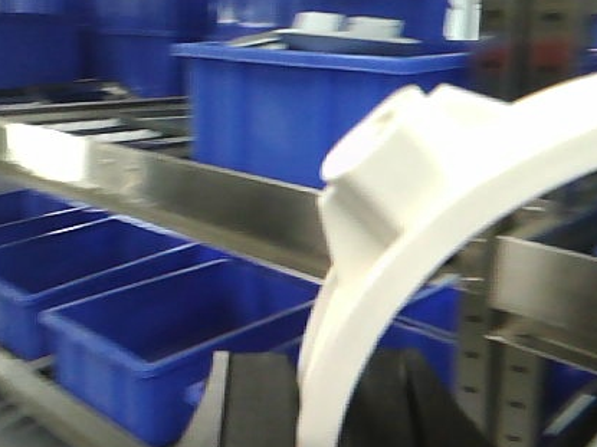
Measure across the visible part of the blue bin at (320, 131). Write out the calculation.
Real size ≈ 14.9 cm
Endpoints: (318, 186), (323, 54)
Size in pixels = √((323 − 318)² + (186 − 54)²) = 132 px
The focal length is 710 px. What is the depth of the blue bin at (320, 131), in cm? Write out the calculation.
Distance = focal length × real size / size in pixels = 710 × 14.9 / 132 = 80.1 cm
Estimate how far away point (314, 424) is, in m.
0.091
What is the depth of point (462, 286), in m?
0.719
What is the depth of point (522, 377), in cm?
75.9
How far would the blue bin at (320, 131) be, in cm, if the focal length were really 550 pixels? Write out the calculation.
Distance = focal length × real size / size in pixels = 550 × 14.9 / 132 = 62.1 cm
